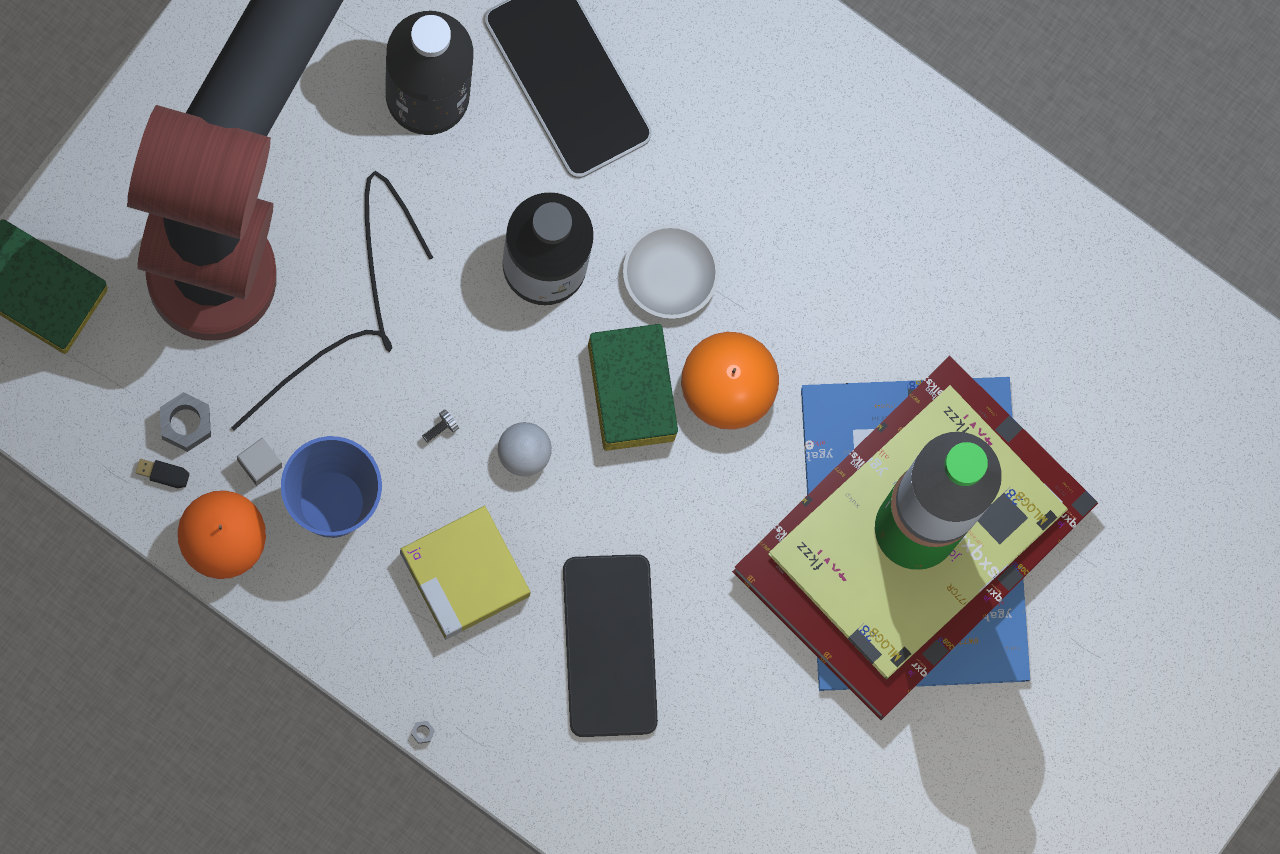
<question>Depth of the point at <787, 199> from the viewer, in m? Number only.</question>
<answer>3.69</answer>
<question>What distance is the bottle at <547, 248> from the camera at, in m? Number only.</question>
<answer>3.54</answer>
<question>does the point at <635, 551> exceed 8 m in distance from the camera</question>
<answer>No</answer>
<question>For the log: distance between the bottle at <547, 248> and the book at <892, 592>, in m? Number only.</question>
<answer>0.38</answer>
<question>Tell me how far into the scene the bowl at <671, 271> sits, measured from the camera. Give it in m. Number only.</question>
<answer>3.67</answer>
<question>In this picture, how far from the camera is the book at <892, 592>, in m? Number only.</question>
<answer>3.59</answer>
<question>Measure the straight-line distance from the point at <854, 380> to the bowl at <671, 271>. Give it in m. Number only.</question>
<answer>0.17</answer>
